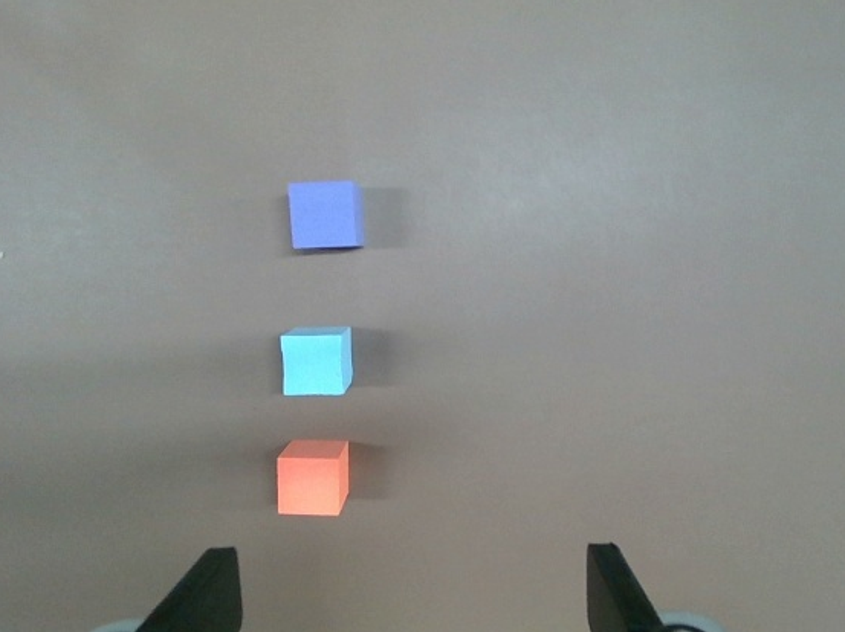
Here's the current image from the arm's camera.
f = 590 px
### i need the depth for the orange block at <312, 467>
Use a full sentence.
In this image, the depth of the orange block at <312, 467> is roughly 593 mm.

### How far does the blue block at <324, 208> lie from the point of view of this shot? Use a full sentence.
By my estimate, the blue block at <324, 208> is 548 mm from the camera.

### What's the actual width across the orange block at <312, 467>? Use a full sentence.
The estimated width of the orange block at <312, 467> is 69 mm.

